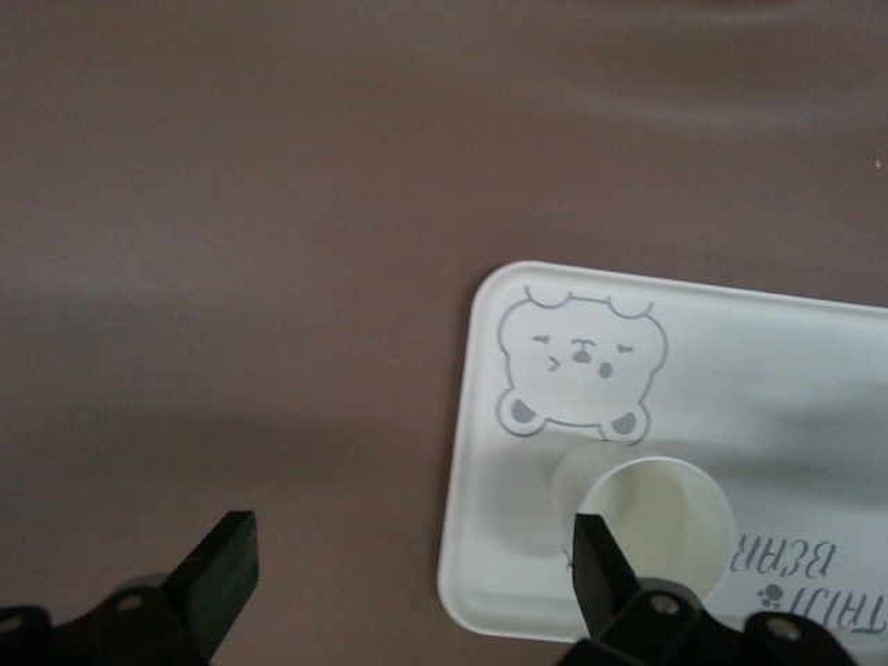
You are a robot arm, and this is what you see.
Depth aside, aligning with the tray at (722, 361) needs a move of 7 inches to the right and 1 inch up.
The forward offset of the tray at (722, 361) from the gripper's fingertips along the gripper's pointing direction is 6 inches.
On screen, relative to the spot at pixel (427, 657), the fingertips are higher.
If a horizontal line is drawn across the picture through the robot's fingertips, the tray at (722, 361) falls above it.
